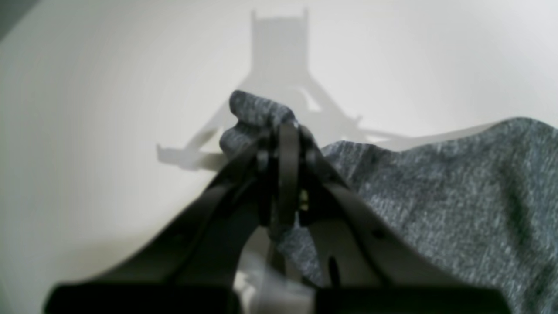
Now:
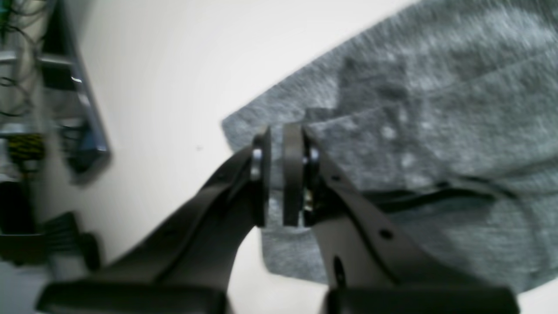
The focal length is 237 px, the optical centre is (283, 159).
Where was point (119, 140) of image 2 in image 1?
out of view
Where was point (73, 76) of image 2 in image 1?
out of view
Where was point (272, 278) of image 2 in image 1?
out of view
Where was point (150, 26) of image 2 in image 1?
[71, 153]
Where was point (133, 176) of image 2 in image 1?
out of view
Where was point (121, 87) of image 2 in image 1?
out of view
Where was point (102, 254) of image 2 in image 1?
out of view
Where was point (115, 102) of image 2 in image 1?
out of view
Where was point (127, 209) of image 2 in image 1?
out of view
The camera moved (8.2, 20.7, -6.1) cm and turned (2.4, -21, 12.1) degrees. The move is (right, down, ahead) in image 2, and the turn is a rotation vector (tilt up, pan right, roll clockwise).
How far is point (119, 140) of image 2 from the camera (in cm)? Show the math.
Match in image 1: out of view, so can't triangulate
Estimated depth ~ 41.9 cm
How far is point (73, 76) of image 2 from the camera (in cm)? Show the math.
Match in image 1: out of view, so can't triangulate
Estimated depth ~ 45.8 cm
